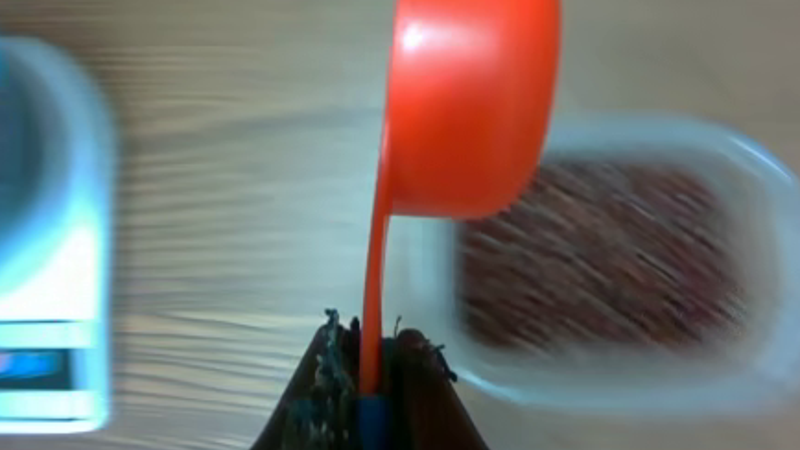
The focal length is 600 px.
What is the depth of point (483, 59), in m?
0.104
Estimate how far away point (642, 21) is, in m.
0.335
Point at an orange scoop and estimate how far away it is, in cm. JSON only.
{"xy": [476, 34], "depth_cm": 10.5}
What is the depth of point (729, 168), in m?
0.321
